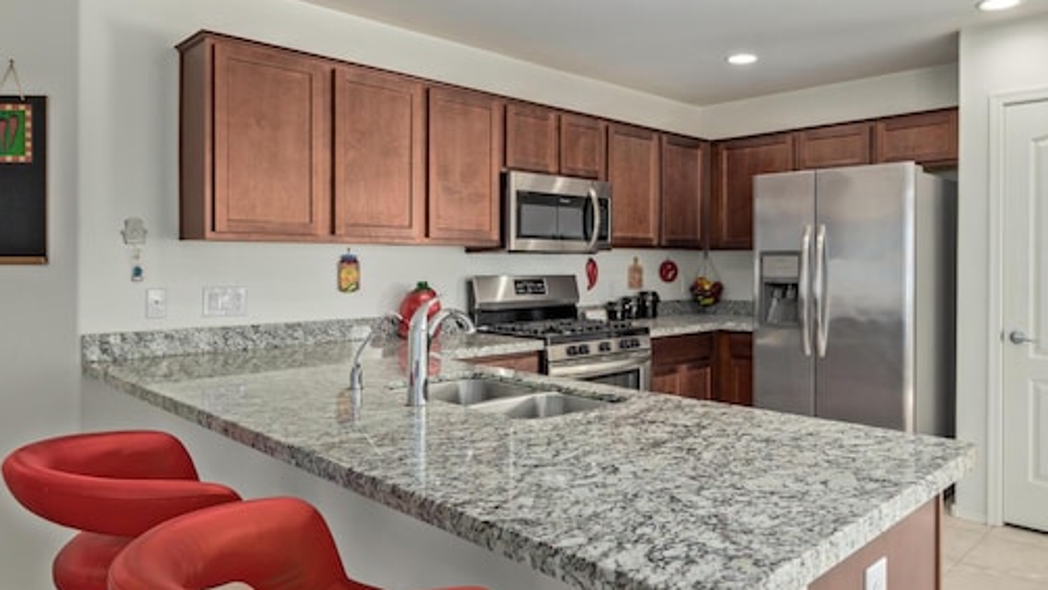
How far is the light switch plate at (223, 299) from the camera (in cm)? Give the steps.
Edge pixels: (202, 301), (246, 301)
Physical span ≈ 18.7 cm
Span in pixels = 246 − 202 = 44 px
Focal length ≈ 740 px
Distance from the camera = focal length × physical span ÷ span in pixels = 740 × 18.7 ÷ 44 = 314.5 cm
